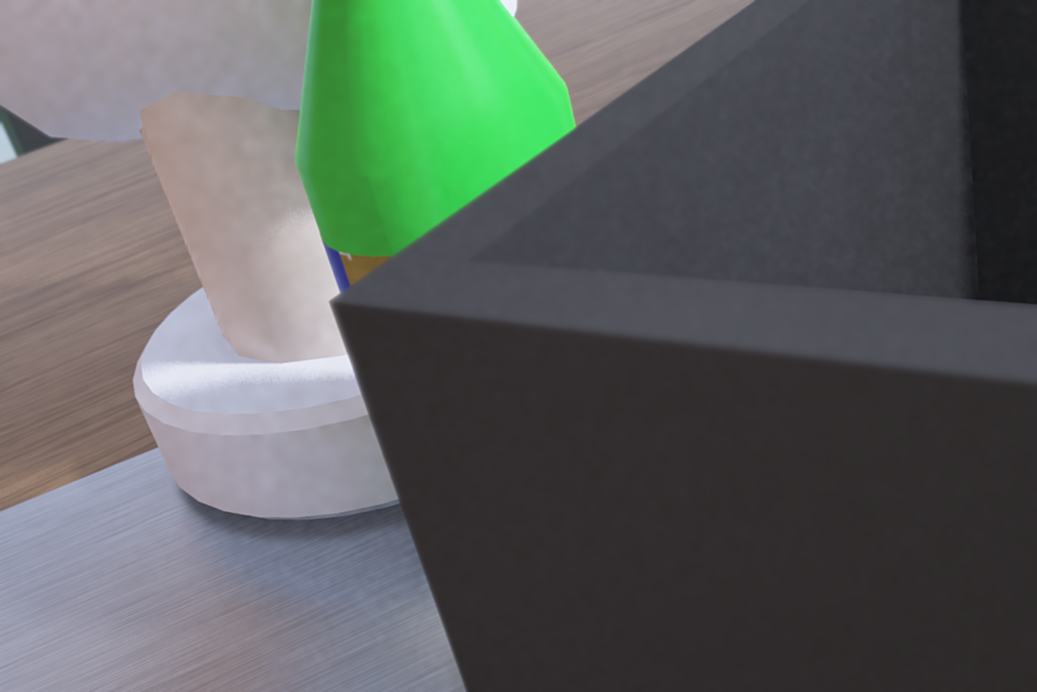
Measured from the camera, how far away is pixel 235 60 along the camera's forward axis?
267 mm

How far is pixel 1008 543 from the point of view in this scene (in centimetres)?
9.4

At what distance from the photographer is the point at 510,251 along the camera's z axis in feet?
0.452

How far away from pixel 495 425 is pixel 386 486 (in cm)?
18.3

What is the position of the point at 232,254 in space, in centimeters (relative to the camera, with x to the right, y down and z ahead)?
(-7.7, -2.5, 30.9)

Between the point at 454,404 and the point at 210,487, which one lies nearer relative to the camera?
the point at 454,404

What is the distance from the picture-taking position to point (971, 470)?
92mm

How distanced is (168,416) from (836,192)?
7.55 inches

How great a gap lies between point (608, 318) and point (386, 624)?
0.175m

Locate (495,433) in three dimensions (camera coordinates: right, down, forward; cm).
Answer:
(-0.3, 1.0, 12.6)

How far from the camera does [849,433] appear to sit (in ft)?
0.321

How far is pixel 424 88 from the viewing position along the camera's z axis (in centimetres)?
19.9

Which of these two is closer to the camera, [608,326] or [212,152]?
[608,326]

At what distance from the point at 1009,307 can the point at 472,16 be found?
0.130 meters

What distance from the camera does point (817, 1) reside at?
0.652 feet

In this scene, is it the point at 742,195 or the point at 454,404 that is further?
the point at 742,195

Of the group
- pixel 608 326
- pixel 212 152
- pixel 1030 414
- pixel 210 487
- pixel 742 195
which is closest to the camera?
pixel 1030 414

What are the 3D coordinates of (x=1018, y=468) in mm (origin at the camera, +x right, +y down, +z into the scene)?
(39, 10, 90)

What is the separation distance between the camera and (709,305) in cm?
10.8

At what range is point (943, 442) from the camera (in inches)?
3.65

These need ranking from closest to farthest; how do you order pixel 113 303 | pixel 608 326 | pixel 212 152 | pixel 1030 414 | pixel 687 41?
pixel 1030 414 < pixel 608 326 < pixel 212 152 < pixel 113 303 < pixel 687 41
